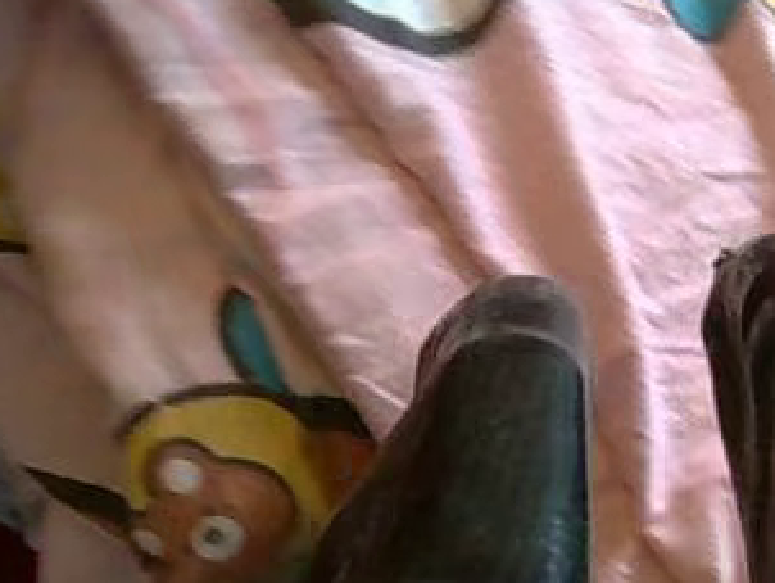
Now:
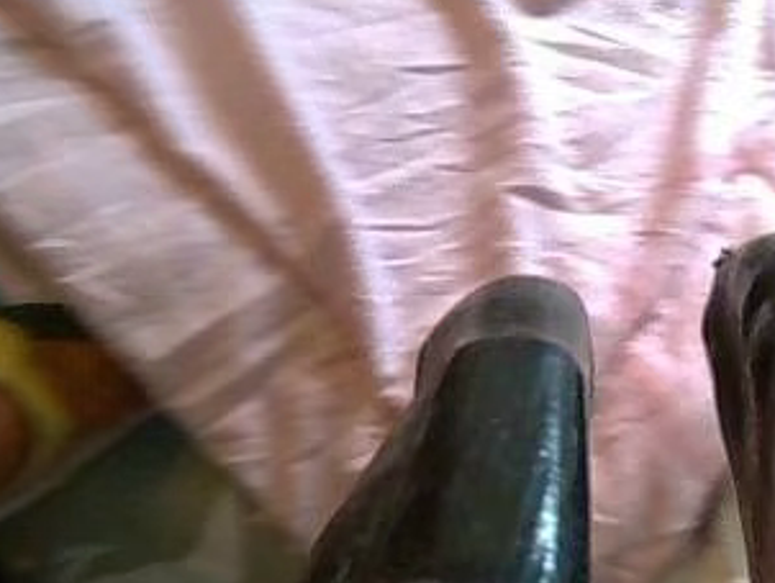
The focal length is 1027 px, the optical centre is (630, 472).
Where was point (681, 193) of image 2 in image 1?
out of view
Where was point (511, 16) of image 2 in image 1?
out of view
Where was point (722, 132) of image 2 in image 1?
out of view
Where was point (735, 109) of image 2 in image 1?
out of view
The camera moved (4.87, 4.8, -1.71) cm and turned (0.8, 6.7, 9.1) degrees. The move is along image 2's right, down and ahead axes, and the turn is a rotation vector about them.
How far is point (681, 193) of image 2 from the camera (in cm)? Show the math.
In image 1: out of view, so can't triangulate
Depth by eye ≈ 37.2 cm
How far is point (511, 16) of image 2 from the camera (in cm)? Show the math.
In image 1: out of view, so can't triangulate
Depth by eye ≈ 38.8 cm
